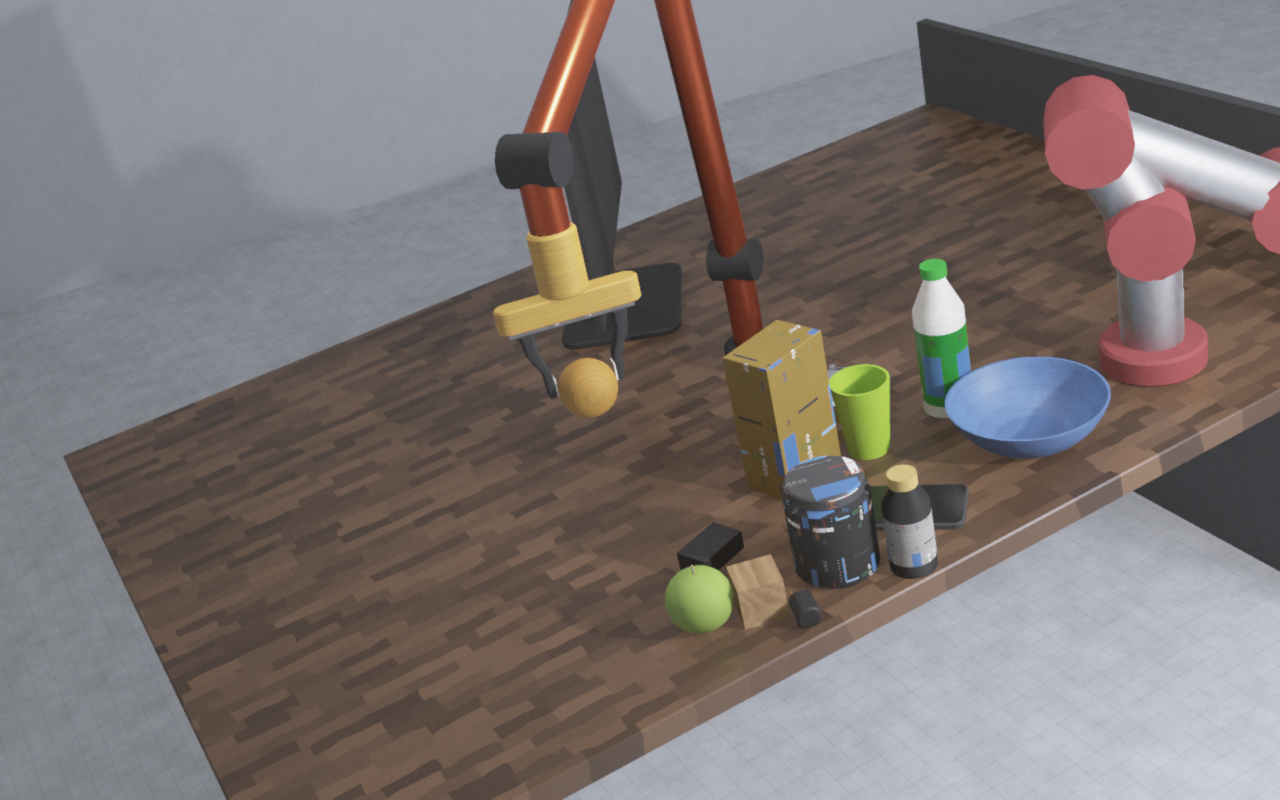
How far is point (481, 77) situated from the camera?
4.535 meters

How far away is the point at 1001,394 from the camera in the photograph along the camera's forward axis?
1844mm

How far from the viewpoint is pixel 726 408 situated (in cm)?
198.6

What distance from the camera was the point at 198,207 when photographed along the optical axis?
448.0 cm

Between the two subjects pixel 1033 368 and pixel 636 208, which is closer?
pixel 1033 368

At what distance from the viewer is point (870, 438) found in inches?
71.01

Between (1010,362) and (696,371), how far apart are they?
0.431 metres

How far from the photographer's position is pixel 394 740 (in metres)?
1.557

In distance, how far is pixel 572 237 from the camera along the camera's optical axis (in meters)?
1.533

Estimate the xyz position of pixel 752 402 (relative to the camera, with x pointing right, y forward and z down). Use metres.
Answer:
(0.124, 1.736, 0.003)

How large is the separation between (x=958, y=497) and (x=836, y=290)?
566mm

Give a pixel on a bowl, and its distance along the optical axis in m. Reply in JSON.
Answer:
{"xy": [1028, 405], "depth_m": 1.836}

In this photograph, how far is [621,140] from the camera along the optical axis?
15.273 ft

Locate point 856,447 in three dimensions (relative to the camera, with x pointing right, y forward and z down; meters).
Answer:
(0.249, 1.817, 0.055)

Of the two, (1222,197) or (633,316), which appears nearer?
(1222,197)

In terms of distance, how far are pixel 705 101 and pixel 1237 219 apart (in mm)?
805

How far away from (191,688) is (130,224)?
302.2 centimetres

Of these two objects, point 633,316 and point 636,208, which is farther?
point 636,208

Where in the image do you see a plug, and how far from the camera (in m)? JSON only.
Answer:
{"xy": [805, 608], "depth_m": 1.569}
